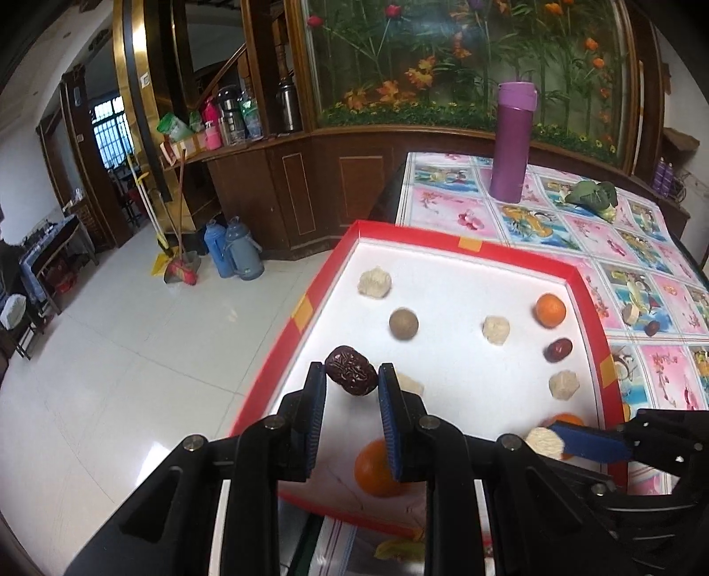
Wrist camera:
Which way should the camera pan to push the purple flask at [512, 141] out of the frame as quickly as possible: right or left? left
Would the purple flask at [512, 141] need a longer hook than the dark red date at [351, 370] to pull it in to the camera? yes
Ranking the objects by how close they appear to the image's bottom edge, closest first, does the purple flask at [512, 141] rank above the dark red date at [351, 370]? no
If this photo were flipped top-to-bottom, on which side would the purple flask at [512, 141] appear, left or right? right
